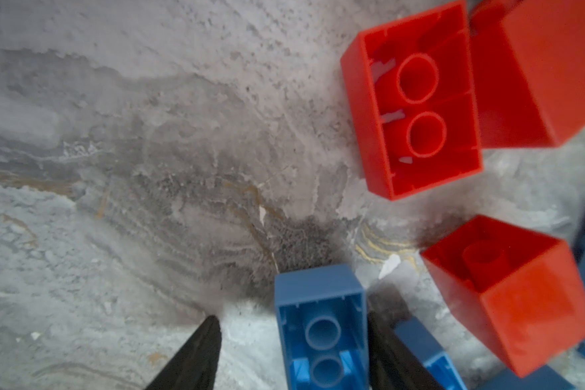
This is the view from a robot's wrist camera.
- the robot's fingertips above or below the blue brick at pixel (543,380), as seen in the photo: above
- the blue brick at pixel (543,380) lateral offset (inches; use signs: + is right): +5
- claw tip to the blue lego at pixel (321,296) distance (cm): 3
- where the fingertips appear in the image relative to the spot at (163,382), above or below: above
